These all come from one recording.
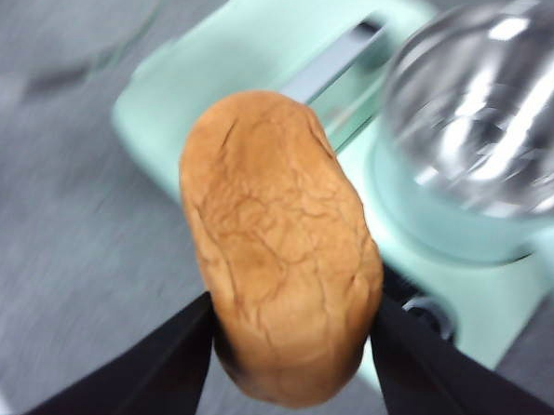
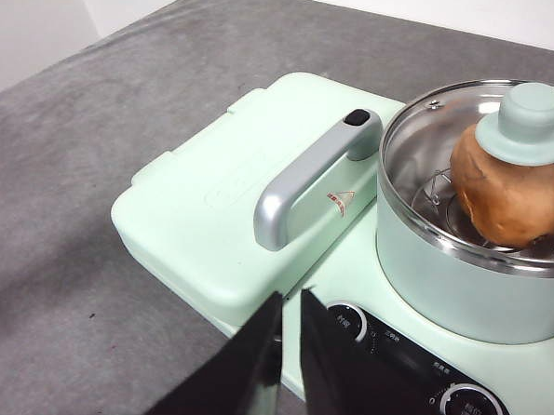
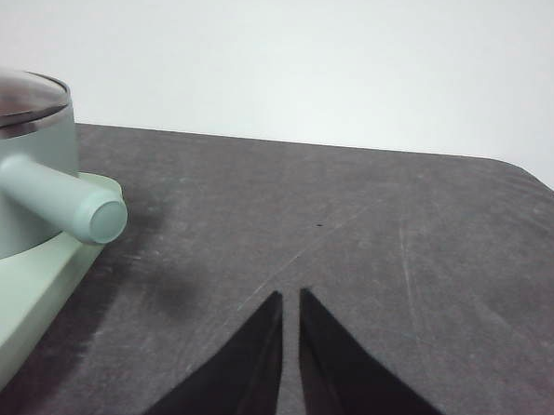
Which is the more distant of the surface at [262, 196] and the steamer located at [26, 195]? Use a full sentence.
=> Of the surface at [262, 196] and the steamer located at [26, 195], the more remote from the camera is the surface at [262, 196].
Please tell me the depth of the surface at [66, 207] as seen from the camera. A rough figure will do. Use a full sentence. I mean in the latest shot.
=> Along the camera's viewing axis, the surface at [66, 207] is 9 in out.
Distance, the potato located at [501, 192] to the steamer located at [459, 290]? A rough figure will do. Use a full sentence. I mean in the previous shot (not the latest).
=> The potato located at [501, 192] and the steamer located at [459, 290] sit about 3 in from each other.
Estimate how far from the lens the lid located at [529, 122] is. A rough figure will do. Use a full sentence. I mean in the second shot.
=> In camera coordinates, the lid located at [529, 122] has a depth of 8 in.
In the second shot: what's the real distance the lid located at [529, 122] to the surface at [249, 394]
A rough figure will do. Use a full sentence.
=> From the lid located at [529, 122] to the surface at [249, 394] it is 8 in.
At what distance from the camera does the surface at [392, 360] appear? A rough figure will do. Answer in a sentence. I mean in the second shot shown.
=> The distance from the camera to the surface at [392, 360] comes out to 10 in.
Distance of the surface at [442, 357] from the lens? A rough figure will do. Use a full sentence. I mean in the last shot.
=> Measured from the camera, the surface at [442, 357] is 12 in away.
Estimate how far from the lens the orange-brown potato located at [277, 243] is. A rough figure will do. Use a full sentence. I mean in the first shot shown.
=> From where the picture was taken, the orange-brown potato located at [277, 243] is about 4 in away.
